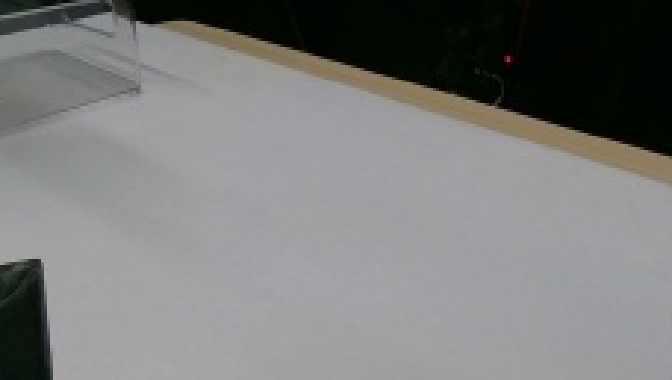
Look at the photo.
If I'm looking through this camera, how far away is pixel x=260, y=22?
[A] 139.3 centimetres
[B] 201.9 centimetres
A

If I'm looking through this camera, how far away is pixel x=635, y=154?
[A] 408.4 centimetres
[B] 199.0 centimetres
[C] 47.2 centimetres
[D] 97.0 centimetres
C

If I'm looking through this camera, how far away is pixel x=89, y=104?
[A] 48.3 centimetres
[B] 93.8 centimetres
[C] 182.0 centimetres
A

